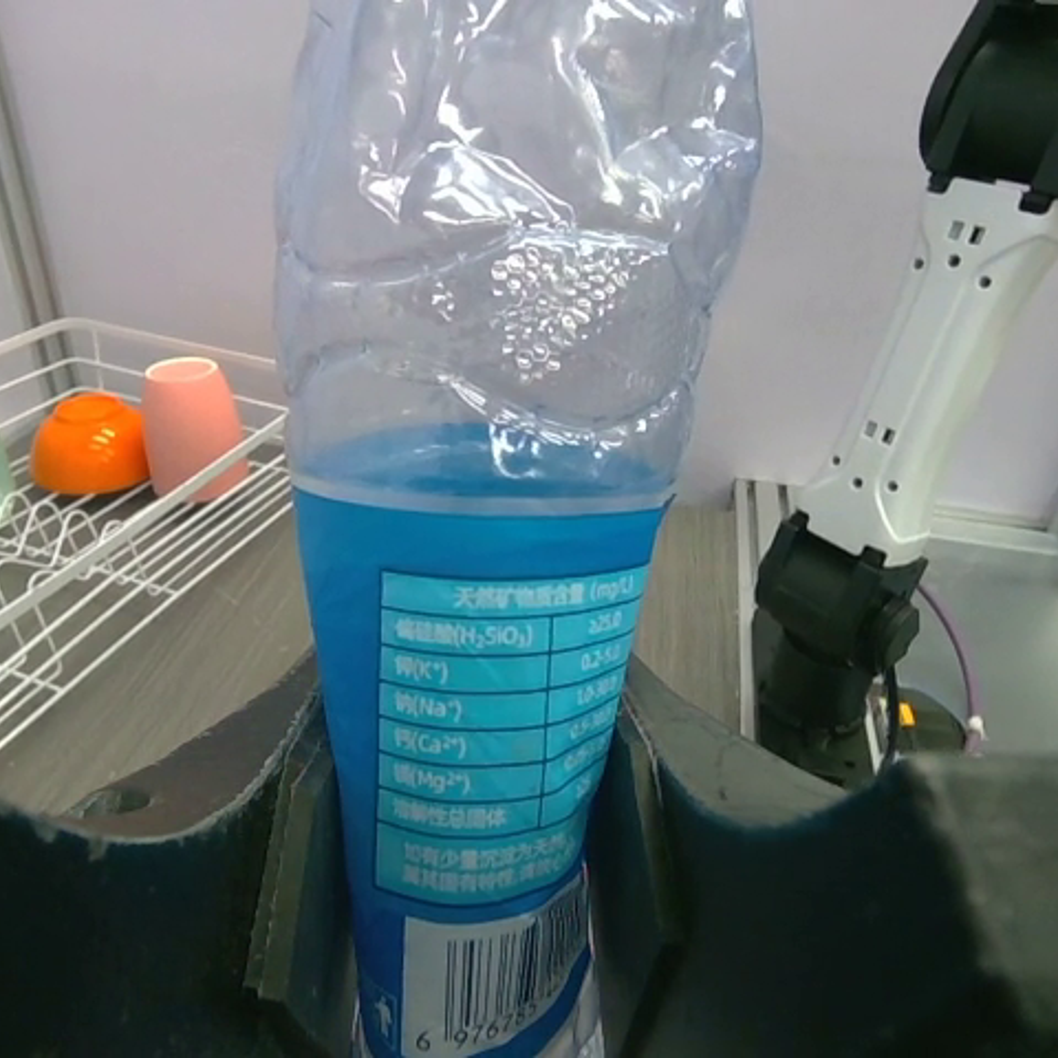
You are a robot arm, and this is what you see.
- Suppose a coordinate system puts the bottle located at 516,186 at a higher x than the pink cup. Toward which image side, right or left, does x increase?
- right
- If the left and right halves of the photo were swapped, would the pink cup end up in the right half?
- yes
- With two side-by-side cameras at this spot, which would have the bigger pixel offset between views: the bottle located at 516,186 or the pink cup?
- the bottle
